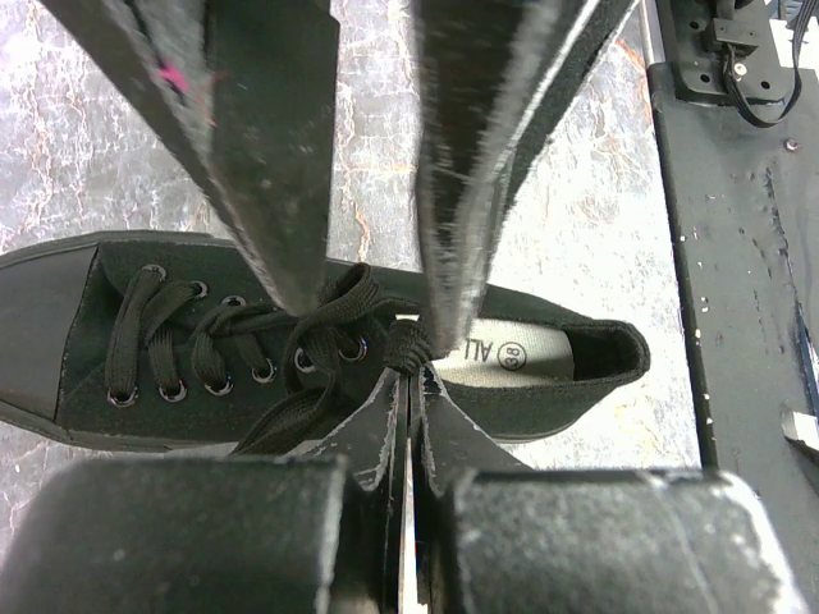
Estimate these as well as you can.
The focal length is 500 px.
Q: Which direction, right or left, should a viewer glance to move from the shoe near (146,339) over to the small pale round label near (509,352) in this picture?
A: right
Q: Of the small knot near (407,352) and the small pale round label near (509,352), is the small pale round label near (509,352) the one that isn't nearer the camera?
A: yes
Q: If the shoe near (146,339) tows the small pale round label near (509,352) behind it, which way is the pair heading in the image, right or left?
A: left
Q: Does the small pale round label near (509,352) fall short of being as close to the camera as the small knot near (407,352)?
A: yes
